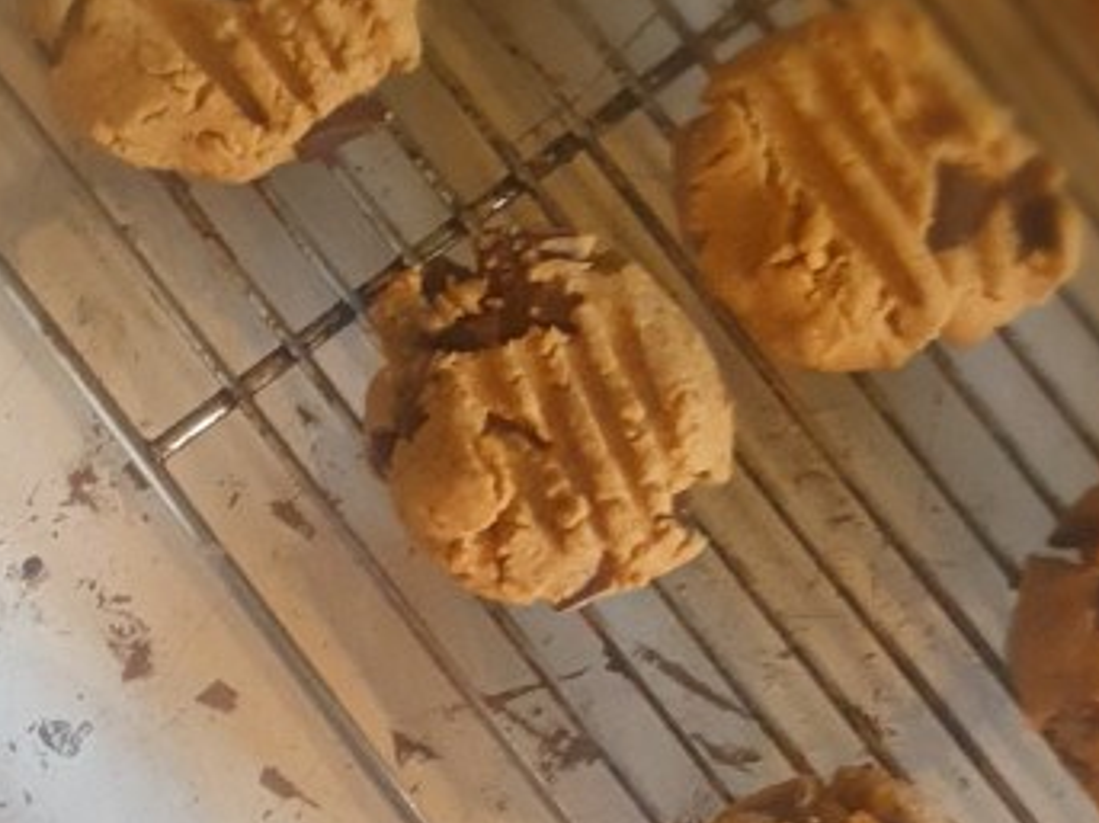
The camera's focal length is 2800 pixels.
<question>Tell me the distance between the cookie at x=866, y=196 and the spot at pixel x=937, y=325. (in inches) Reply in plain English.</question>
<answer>Close to 0.8 inches.</answer>
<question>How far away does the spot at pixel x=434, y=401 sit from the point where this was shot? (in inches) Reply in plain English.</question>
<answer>The spot at pixel x=434, y=401 sits about 16.1 inches away.</answer>
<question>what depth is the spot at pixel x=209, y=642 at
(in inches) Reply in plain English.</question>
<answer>The depth is 17.6 inches.</answer>
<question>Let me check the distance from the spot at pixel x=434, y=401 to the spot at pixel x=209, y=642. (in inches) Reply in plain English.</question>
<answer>Just about 2.4 inches.</answer>
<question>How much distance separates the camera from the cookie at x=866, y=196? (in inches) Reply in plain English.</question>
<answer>That's 15.4 inches.</answer>
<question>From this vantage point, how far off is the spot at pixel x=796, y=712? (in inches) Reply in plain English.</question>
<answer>Close to 16.9 inches.</answer>
